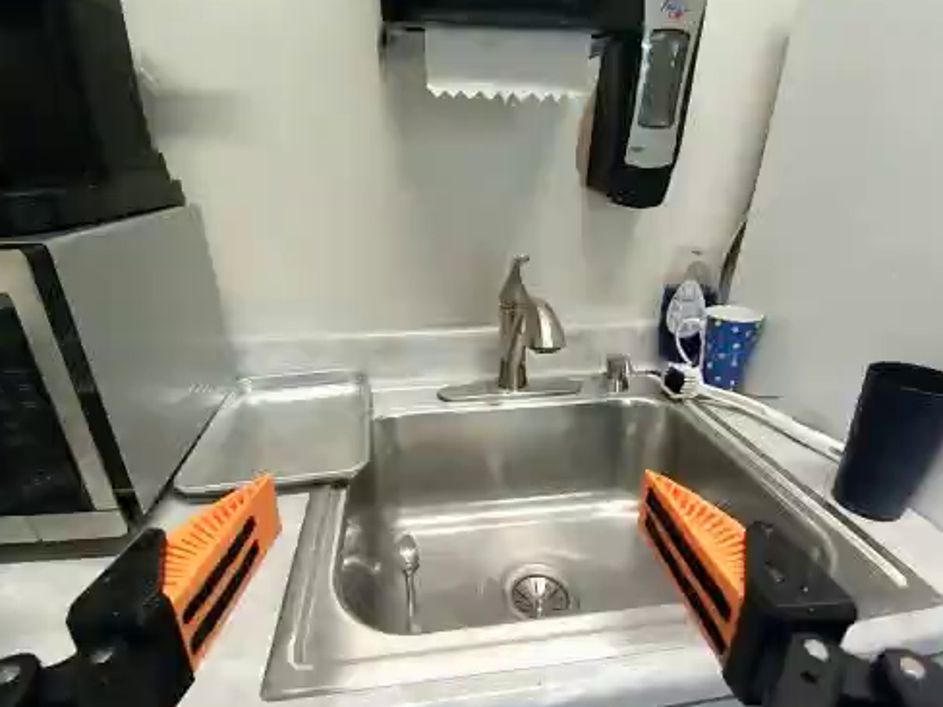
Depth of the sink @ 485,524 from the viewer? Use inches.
31.8 inches
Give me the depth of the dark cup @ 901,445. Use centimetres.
48.2 centimetres
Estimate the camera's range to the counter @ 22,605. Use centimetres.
43.0 centimetres
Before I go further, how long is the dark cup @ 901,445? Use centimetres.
18.0 centimetres
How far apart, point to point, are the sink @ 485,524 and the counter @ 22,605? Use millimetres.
602 millimetres
